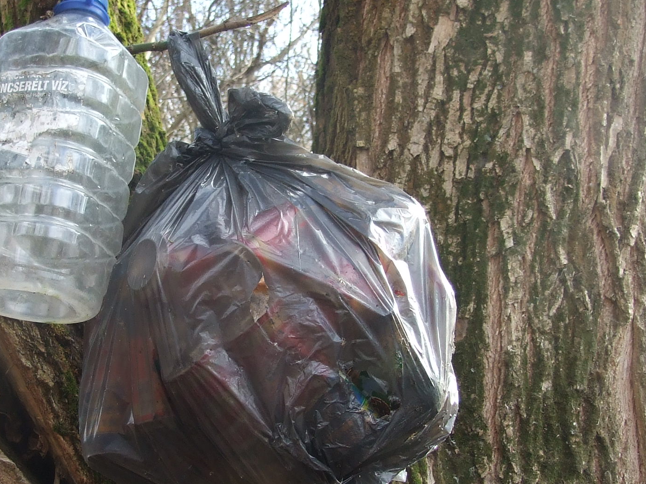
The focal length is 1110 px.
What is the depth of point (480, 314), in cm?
104.6
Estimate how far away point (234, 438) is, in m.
0.819
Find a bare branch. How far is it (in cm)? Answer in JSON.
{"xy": [212, 29], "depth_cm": 110.4}
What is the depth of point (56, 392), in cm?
101.3
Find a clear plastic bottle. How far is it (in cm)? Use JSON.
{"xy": [51, 167], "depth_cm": 100.2}
